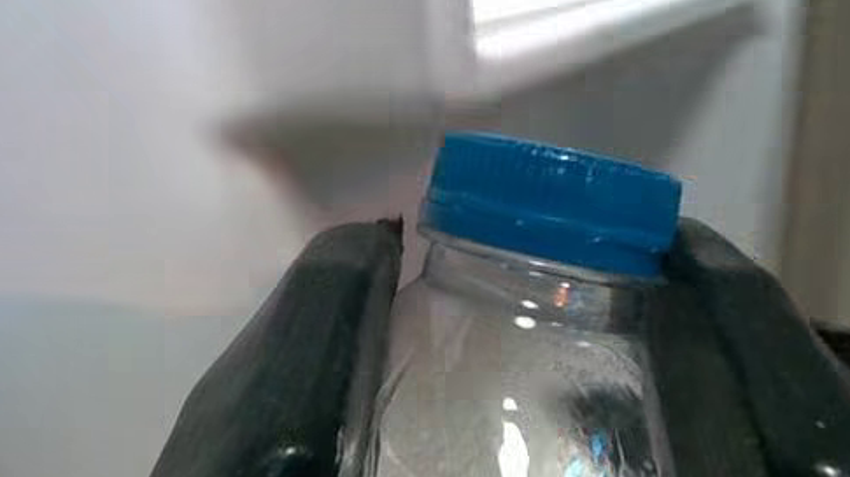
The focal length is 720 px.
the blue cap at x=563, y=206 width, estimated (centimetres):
1.2
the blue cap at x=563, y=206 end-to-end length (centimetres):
3.0
